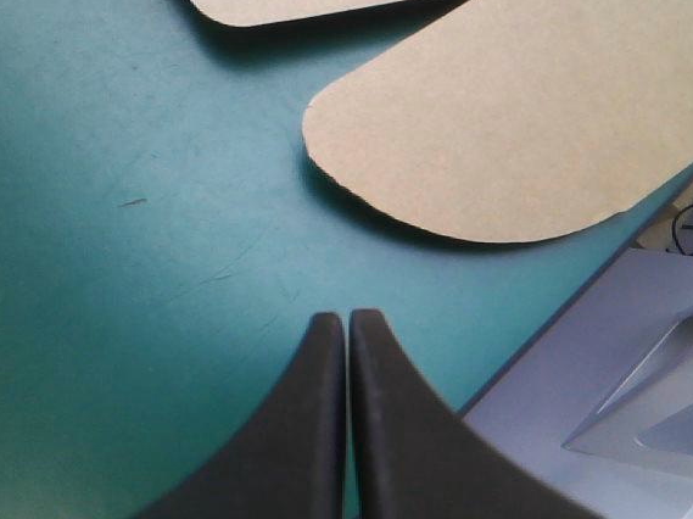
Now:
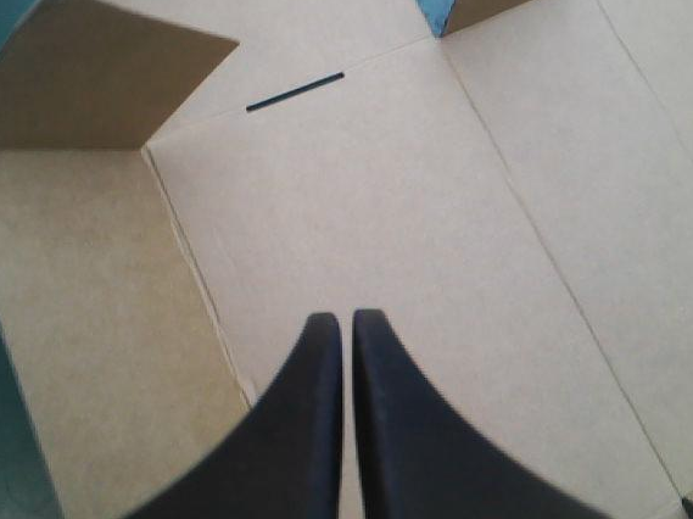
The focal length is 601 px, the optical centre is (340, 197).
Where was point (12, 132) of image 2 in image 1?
out of view
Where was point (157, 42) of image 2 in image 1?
out of view
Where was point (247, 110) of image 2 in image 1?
out of view
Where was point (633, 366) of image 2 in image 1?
out of view
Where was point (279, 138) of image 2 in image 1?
out of view
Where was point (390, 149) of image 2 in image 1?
out of view
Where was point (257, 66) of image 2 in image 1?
out of view
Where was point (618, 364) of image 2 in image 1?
out of view
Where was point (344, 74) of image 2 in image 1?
out of view
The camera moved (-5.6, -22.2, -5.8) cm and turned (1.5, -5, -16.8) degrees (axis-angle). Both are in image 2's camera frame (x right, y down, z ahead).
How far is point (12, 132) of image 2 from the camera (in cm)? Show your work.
Match in image 1: out of view, so can't triangulate
Estimated depth ~ 25.4 cm
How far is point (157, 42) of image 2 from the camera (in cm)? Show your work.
Match in image 1: out of view, so can't triangulate
Estimated depth ~ 25.3 cm
